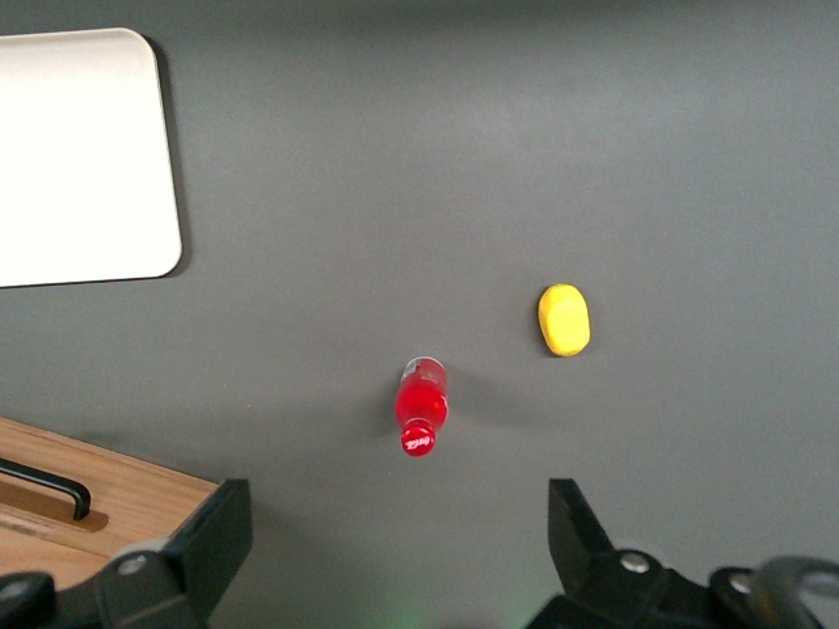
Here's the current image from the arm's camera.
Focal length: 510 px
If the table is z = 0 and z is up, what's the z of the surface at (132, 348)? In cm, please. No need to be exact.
Measured up from the table, the surface at (132, 348) is at 0 centimeters.
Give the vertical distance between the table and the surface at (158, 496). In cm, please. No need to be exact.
Relative to the table, the height of the surface at (158, 496) is 6 centimeters.
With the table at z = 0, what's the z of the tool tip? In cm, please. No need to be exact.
The tool tip's height over the table is 44 centimeters.
